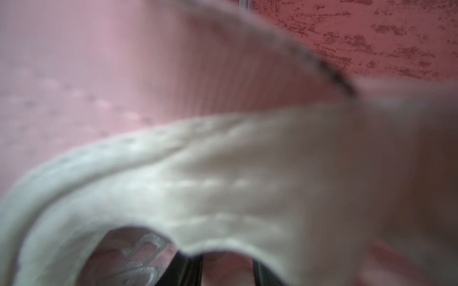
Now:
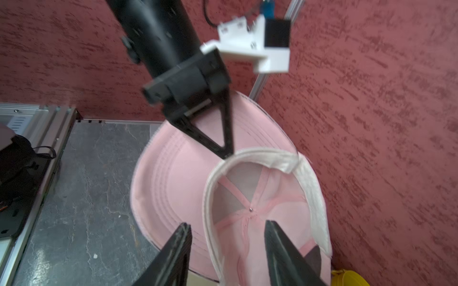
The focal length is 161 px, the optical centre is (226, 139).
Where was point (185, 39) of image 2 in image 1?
moved
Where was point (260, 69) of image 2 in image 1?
moved
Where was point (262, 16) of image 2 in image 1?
moved
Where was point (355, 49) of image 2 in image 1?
out of view
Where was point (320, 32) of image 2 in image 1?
out of view
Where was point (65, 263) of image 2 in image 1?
out of view
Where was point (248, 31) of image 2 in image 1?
moved
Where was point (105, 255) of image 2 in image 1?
out of view
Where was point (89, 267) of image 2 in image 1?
out of view
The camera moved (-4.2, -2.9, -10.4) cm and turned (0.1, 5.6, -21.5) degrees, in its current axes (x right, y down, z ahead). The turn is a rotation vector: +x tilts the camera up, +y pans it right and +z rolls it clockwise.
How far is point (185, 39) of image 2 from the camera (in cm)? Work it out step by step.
Same point in image 1: it moved, so can't triangulate
Depth by eye ≈ 13.5 cm
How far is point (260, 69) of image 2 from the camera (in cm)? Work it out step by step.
Same point in image 1: it moved, so can't triangulate
Depth by eye ≈ 16.8 cm
